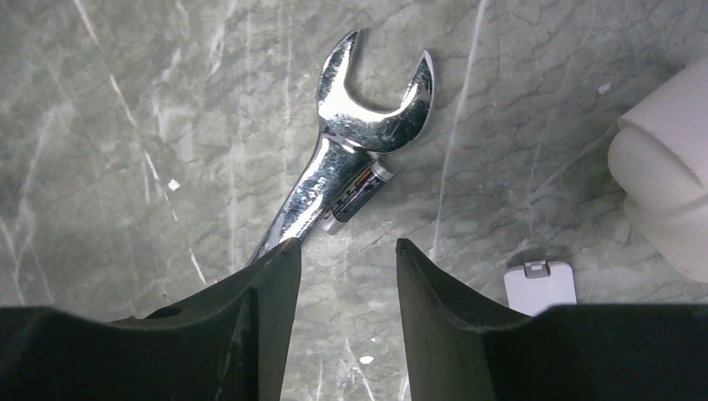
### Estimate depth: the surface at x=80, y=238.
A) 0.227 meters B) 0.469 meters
A

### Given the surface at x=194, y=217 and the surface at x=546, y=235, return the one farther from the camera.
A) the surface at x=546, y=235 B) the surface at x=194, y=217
B

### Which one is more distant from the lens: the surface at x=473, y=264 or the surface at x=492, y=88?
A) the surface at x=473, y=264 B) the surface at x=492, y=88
A

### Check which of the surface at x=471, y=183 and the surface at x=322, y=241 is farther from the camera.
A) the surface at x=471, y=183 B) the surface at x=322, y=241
B

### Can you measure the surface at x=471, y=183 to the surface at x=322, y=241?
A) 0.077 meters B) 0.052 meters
A

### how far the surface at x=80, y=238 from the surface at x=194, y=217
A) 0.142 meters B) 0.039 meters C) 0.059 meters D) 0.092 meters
D

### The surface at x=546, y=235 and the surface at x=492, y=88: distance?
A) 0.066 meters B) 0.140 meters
A

